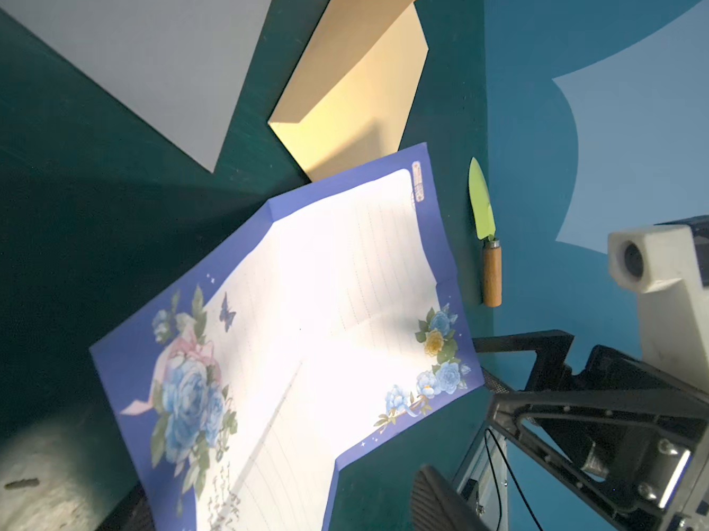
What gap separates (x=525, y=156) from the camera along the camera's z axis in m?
0.556

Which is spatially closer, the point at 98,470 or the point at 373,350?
the point at 98,470

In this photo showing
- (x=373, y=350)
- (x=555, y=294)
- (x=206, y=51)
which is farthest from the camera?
(x=555, y=294)

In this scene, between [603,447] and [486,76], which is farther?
[486,76]

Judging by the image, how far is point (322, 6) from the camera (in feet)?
0.685

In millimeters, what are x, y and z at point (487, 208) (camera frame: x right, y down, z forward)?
(168, -70, 508)

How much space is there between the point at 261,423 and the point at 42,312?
0.105m

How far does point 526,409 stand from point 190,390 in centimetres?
16.9

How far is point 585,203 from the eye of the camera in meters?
0.541

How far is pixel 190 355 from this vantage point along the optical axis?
102 mm

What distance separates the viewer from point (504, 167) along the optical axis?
0.567m

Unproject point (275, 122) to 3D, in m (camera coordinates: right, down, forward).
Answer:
(-0.040, -0.065, 0.171)

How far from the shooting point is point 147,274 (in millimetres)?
120

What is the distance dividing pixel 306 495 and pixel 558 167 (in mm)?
518

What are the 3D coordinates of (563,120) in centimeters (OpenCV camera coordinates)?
(26.8, -18.0, 53.2)

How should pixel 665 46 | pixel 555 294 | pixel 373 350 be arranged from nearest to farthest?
1. pixel 373 350
2. pixel 665 46
3. pixel 555 294

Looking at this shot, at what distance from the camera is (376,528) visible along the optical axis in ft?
0.904

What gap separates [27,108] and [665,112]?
618 mm

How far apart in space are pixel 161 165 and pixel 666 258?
0.798ft

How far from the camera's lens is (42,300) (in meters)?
0.092

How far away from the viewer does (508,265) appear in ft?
1.933

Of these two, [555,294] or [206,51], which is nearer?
[206,51]

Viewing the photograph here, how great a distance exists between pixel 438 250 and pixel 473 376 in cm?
8.7
